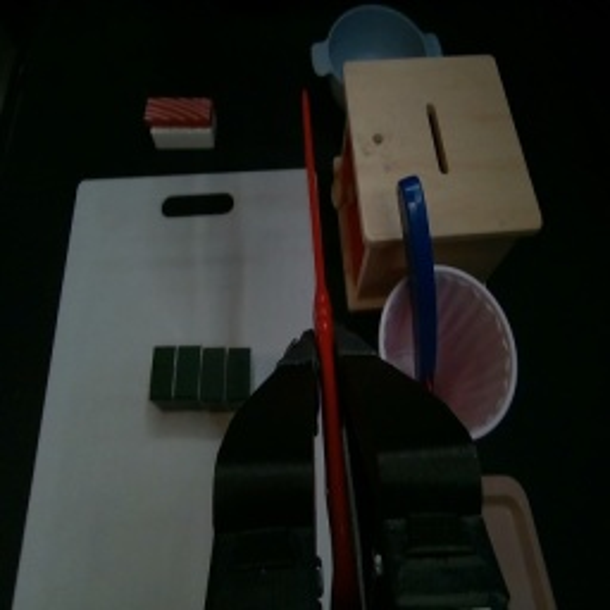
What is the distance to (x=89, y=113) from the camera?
446 mm

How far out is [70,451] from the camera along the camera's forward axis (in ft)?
1.066

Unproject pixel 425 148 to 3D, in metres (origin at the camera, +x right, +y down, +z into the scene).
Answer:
(0.098, -0.098, 0.310)

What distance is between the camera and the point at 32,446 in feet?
1.066

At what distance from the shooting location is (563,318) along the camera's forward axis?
39.4 centimetres

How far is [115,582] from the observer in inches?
11.58

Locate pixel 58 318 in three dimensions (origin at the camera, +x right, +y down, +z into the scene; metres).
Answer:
(-0.245, 0.009, 0.363)

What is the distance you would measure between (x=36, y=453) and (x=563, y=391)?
49.6 centimetres

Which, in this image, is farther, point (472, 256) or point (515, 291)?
point (515, 291)

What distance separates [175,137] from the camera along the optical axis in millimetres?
428

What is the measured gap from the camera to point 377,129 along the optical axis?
1.030 ft

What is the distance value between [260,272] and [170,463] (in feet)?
0.529

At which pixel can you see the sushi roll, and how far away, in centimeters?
(203, 375), 32.2 centimeters

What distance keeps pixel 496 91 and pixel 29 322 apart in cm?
47.1

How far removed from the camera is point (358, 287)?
353mm

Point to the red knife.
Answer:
(315, 215)

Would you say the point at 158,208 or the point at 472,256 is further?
the point at 158,208

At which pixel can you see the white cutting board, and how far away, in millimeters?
(108, 287), 376 millimeters

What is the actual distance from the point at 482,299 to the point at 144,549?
30.6 centimetres

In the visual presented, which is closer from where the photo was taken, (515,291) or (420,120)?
(420,120)
